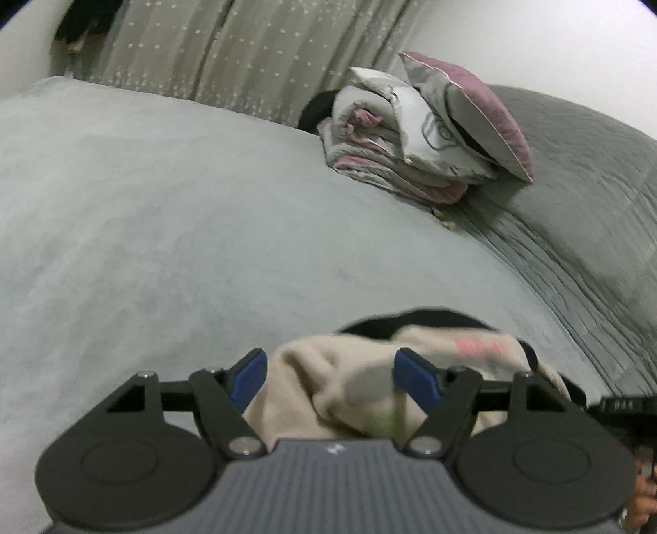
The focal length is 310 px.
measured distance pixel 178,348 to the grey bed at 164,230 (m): 0.172
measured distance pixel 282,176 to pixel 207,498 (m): 0.660
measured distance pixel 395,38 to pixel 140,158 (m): 2.453
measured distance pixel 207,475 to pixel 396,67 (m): 2.696
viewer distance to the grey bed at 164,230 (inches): 12.4
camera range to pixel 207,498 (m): 0.042
